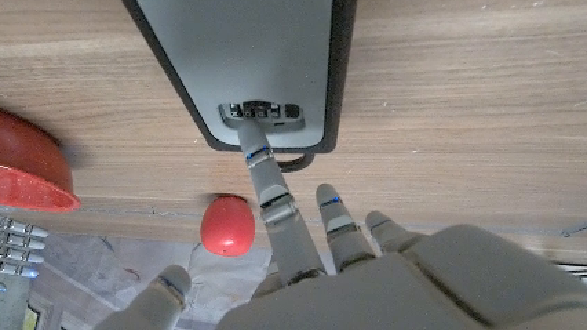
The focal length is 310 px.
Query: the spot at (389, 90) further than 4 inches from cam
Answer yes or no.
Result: yes
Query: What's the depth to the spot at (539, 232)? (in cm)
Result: 44.9 centimetres
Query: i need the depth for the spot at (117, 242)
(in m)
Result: 0.785 metres
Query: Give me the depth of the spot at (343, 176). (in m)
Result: 0.329 metres
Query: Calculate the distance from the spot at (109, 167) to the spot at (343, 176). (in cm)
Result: 28.0 centimetres
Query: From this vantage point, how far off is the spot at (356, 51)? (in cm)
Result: 18.2 centimetres
